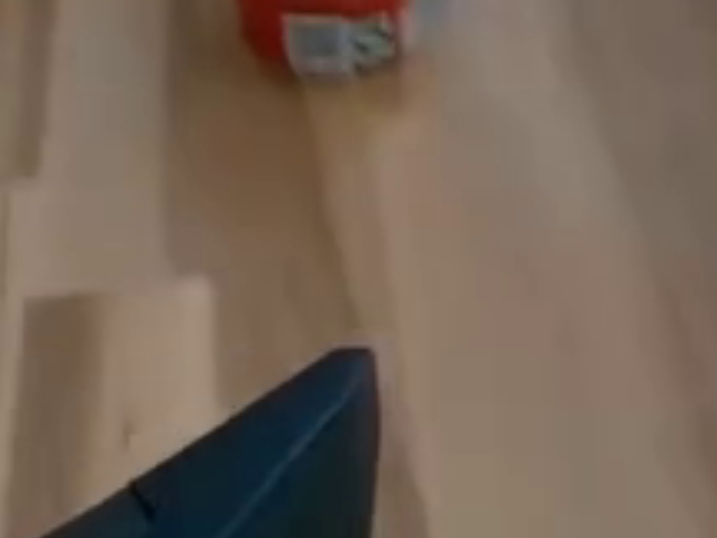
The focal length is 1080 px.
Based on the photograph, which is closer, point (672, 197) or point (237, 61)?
point (672, 197)

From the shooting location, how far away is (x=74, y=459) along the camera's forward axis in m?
0.25

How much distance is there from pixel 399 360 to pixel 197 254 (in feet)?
0.20

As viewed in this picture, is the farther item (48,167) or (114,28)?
(114,28)

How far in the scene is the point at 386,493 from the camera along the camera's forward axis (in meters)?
0.24

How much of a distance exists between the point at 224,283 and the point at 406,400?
0.06 metres

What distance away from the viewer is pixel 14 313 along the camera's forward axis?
280mm

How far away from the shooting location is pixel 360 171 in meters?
0.30

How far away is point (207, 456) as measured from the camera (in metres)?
0.08

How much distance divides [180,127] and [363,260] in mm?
71

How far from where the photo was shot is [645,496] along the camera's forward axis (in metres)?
0.23

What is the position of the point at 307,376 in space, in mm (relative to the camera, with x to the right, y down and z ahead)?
(-4, 9, 98)

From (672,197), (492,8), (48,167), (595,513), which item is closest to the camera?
(595,513)

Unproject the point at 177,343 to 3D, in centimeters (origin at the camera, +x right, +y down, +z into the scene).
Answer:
(-4.1, 1.7, 26.9)

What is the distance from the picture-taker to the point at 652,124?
0.969 ft

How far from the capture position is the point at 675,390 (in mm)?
245

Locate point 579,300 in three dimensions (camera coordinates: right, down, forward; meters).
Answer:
(0.055, 0.008, 0.263)

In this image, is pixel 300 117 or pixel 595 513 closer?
pixel 595 513

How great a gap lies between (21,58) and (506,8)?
143 mm

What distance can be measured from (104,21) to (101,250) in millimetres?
89

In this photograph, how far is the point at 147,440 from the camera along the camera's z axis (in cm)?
25.5

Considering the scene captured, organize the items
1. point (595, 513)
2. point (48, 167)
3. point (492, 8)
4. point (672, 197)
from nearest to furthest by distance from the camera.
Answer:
point (595, 513), point (672, 197), point (48, 167), point (492, 8)
